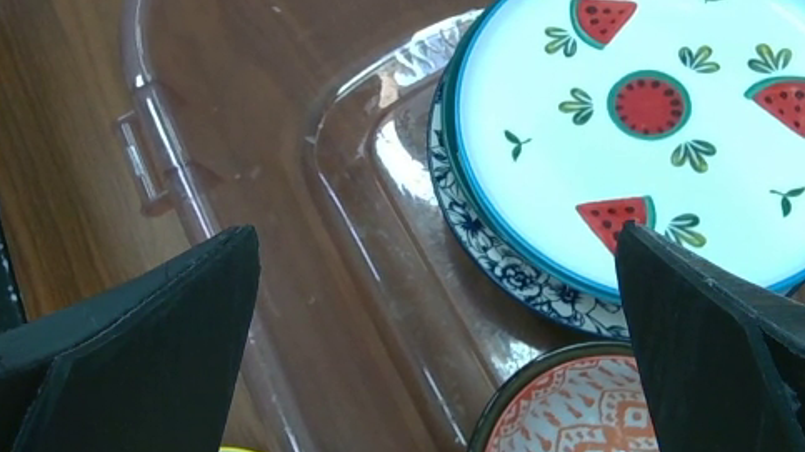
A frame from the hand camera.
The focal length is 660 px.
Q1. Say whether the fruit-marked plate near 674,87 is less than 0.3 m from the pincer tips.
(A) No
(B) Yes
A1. B

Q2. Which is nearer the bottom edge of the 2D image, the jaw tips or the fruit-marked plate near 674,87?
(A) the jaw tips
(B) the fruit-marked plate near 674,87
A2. A

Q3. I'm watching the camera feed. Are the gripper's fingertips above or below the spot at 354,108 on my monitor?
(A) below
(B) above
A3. A

